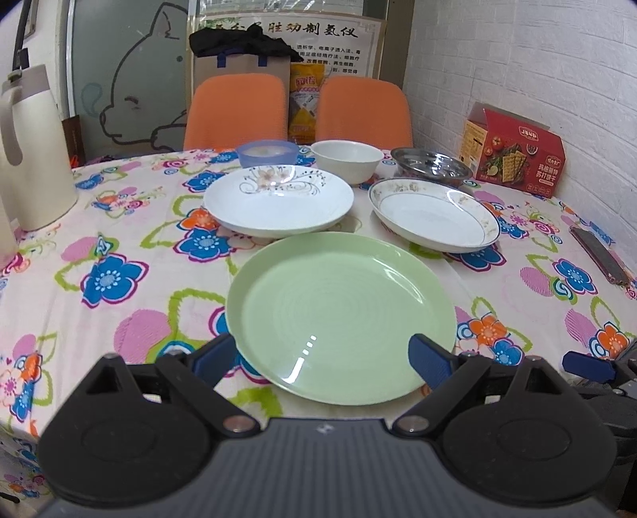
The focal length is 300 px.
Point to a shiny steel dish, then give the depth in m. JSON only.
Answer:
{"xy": [432, 165], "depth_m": 0.488}

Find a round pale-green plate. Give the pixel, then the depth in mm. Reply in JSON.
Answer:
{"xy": [341, 314], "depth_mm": 239}

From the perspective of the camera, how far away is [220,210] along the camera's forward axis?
1.054ft

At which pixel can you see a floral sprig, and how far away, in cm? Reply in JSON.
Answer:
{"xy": [266, 181], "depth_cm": 40.3}

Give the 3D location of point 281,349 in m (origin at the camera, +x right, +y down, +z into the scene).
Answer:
(-0.034, 0.061, 0.206)

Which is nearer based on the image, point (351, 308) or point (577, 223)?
point (351, 308)

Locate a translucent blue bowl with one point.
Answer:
[266, 153]

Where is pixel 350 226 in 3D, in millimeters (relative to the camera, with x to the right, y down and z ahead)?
(26, -46, 349)

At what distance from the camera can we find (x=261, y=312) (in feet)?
0.76

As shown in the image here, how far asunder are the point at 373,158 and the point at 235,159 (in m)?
0.25

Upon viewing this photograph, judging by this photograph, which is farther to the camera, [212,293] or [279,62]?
[279,62]

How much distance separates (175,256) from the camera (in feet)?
0.91

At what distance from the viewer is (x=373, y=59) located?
1.22 m

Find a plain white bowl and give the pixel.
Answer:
(346,160)

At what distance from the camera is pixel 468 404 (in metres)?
0.07

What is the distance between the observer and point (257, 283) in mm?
255

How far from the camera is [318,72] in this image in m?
1.20

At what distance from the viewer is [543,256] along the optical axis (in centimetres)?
34.3

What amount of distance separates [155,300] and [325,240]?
17.2cm

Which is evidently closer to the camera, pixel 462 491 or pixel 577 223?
pixel 462 491

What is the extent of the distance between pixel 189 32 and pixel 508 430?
162.8 cm

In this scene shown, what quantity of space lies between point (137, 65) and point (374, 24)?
4.009 feet
